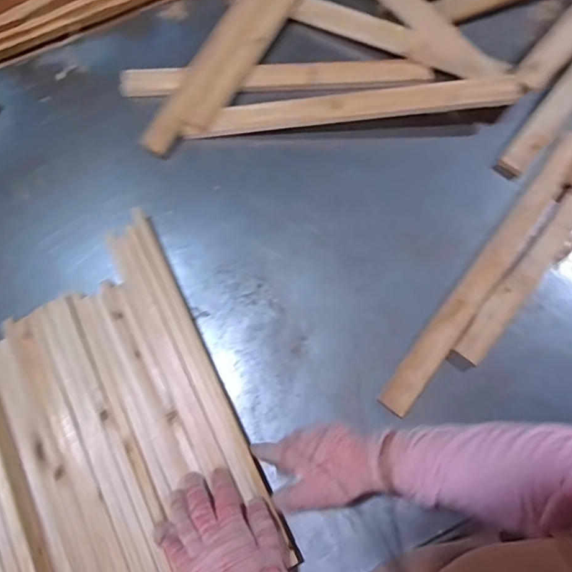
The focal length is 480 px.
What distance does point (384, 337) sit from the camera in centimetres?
63.8

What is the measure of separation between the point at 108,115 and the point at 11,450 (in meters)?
0.495

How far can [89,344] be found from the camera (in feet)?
1.942

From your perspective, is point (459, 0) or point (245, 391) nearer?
point (245, 391)

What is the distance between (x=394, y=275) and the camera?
67.6cm

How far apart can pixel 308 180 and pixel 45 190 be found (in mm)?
388

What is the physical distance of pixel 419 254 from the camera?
0.687 m

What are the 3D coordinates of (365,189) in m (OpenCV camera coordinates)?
(0.116, -0.141, 0.705)

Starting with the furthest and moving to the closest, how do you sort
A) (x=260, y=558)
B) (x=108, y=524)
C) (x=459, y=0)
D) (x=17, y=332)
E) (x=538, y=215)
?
(x=459, y=0), (x=538, y=215), (x=17, y=332), (x=108, y=524), (x=260, y=558)

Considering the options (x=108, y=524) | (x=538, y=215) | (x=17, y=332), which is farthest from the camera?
(x=538, y=215)

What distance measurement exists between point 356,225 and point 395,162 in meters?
0.116

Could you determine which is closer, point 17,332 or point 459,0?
point 17,332

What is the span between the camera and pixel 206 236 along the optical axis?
26.70 inches

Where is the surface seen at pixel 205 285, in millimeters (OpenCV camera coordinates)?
(-111, 0, 653)

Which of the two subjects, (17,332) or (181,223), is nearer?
(17,332)

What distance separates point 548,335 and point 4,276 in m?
0.732

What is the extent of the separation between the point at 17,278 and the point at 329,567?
21.78 inches

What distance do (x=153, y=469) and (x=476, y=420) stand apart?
0.398 meters

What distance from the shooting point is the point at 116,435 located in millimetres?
558

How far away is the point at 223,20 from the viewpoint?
73.0 cm

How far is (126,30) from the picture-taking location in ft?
2.421

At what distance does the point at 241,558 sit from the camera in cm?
46.6

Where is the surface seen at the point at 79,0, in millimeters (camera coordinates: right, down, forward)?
(-316, -434, 727)
